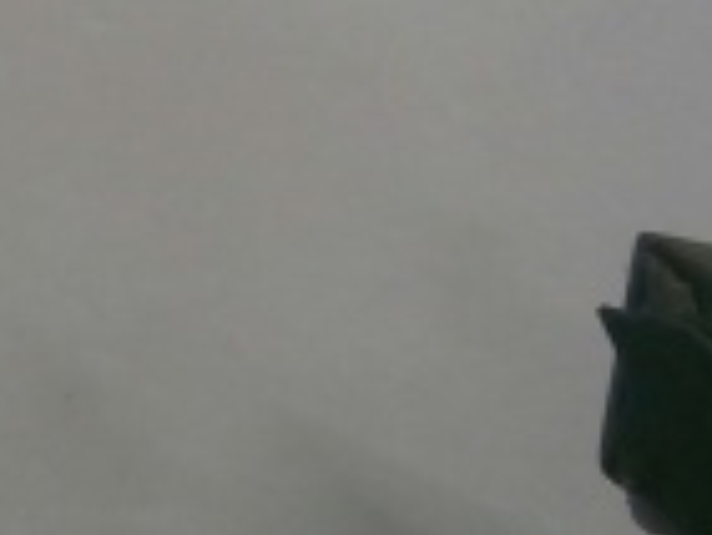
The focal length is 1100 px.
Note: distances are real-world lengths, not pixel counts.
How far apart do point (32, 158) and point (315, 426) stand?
5.0 centimetres

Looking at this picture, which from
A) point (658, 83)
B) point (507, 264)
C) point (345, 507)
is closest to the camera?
point (345, 507)

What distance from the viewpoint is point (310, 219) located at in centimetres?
14.6

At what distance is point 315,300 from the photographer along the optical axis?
0.462 ft

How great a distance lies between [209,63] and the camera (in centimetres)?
15.5

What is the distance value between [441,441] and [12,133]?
2.64 inches

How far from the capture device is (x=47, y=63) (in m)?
0.148

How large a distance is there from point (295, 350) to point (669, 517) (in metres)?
0.053

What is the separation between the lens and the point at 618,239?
0.158m

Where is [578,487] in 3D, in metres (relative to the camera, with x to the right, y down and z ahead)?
(0.024, 0.025, 0.138)

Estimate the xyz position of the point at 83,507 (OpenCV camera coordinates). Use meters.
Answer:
(-0.030, 0.027, 0.120)

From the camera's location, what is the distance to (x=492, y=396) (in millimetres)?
141

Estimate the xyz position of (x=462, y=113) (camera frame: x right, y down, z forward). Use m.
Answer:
(0.014, -0.022, 0.162)

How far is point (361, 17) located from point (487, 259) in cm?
4.2

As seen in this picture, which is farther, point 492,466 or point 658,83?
point 658,83

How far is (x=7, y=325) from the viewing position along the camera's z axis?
5.04 inches

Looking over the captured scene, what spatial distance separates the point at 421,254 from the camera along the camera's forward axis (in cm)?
14.8

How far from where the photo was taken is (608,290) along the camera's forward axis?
0.153 meters

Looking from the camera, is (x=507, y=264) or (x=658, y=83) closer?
(x=507, y=264)

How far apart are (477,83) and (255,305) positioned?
5.1 centimetres

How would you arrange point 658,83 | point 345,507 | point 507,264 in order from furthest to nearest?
1. point 658,83
2. point 507,264
3. point 345,507

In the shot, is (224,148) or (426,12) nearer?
(224,148)
